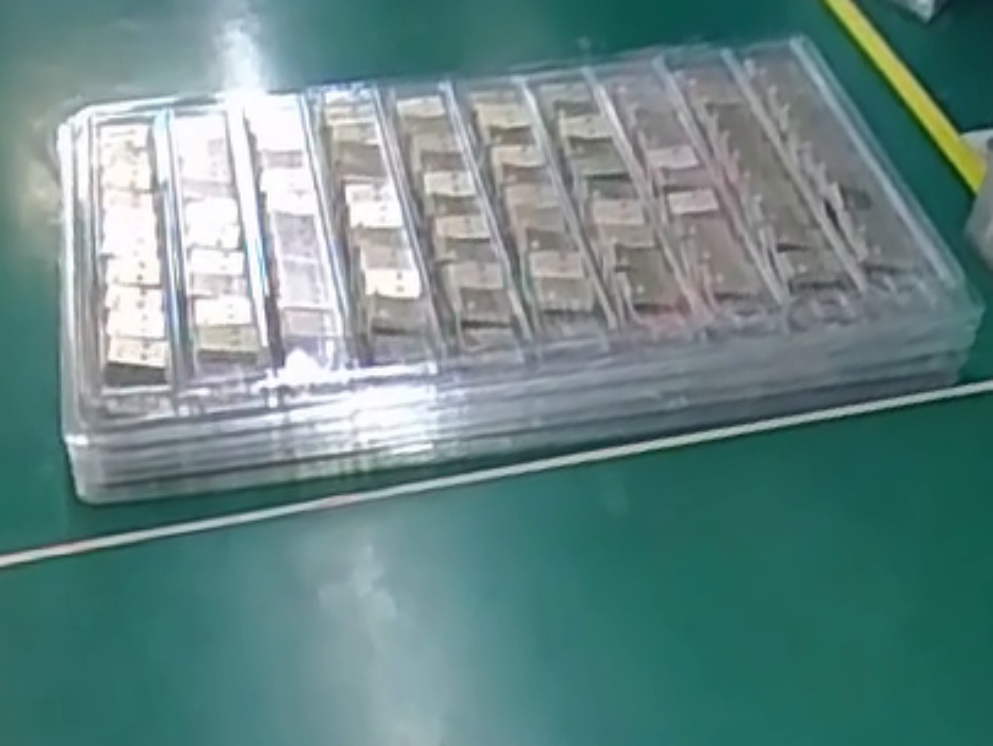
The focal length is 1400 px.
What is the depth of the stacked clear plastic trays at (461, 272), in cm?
49.7
